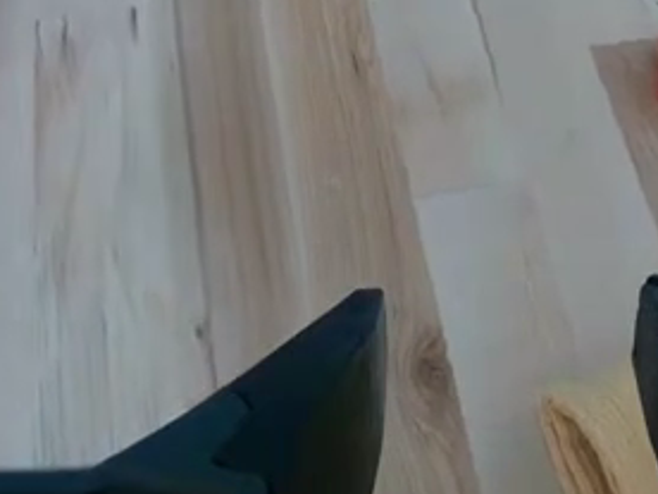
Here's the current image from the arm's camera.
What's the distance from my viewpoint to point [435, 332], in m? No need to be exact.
0.26
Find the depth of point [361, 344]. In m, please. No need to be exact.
0.09
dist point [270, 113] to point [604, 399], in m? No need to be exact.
0.16
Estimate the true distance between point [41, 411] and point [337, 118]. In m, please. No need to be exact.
0.14
